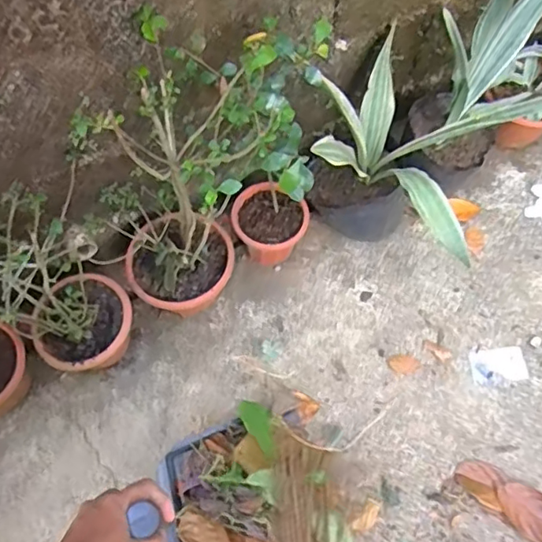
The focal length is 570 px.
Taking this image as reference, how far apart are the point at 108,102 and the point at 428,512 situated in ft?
2.876

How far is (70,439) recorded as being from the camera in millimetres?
1067

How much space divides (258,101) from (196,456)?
0.630 metres

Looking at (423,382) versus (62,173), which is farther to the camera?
(423,382)

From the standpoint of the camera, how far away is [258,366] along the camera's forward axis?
3.645 ft

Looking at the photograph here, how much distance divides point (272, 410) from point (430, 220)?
1.444ft

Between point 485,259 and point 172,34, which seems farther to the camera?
point 485,259

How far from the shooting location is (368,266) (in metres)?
1.204

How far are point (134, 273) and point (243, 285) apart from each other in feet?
0.767

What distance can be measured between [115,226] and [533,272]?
0.872 metres

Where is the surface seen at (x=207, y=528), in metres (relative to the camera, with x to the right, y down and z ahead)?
(-0.103, 0.417, 0.916)

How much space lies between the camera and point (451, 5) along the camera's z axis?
43.20 inches

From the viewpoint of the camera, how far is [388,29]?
105.5cm

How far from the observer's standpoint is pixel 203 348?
113.9 centimetres

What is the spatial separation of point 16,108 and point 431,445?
893 mm

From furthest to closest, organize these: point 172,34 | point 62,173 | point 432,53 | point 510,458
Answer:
point 432,53 > point 510,458 > point 62,173 > point 172,34

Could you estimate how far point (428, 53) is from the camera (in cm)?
119.6

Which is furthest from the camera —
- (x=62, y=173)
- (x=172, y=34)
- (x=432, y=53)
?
(x=432, y=53)

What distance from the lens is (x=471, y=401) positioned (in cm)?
108.3

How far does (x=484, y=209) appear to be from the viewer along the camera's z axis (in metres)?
1.251

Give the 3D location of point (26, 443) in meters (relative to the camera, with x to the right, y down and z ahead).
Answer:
(-0.457, 0.323, 1.056)

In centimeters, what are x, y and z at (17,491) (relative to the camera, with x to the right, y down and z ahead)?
(-46.1, 40.1, 102.9)
